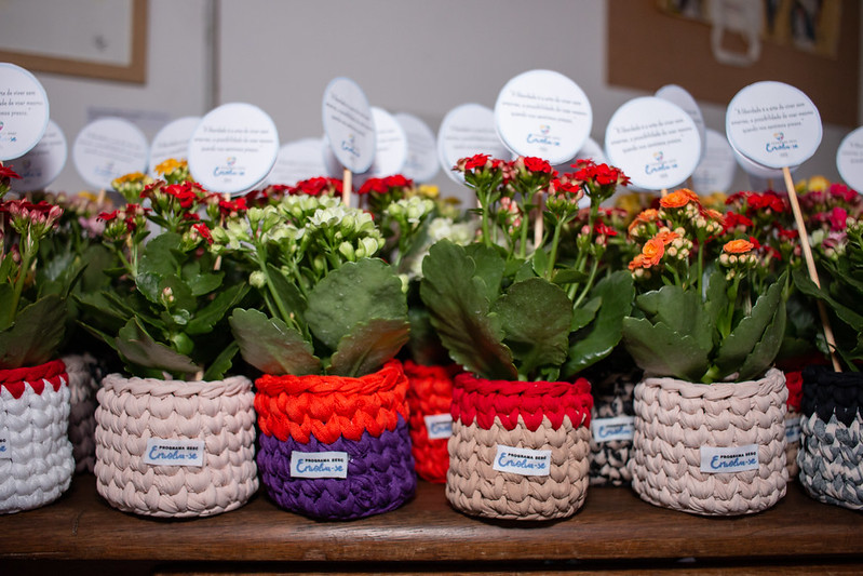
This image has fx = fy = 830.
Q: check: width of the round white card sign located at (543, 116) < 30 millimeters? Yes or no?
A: no
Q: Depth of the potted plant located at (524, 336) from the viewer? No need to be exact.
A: about 578 millimeters
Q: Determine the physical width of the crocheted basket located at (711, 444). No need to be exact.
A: about 106 millimeters
